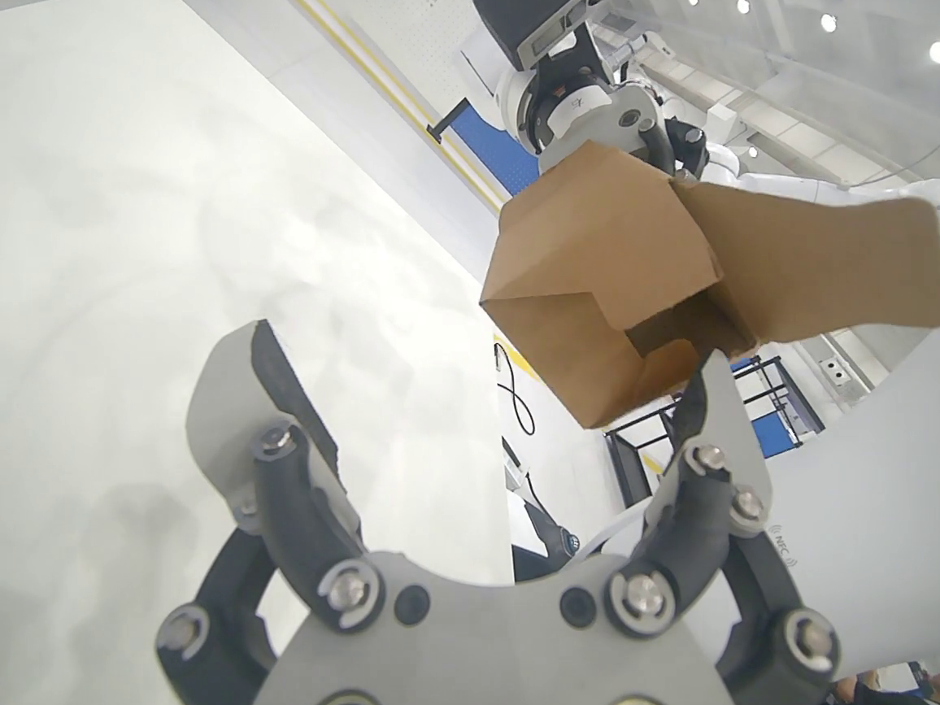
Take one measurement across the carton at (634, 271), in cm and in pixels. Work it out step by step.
True size ≈ 11.1 cm
Edges: (489, 315), (867, 203)
Size in the image = √((867 − 489)² + (315 − 203)²) = 394 px
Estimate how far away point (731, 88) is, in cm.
547.7
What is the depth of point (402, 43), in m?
2.490
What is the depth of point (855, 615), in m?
0.303
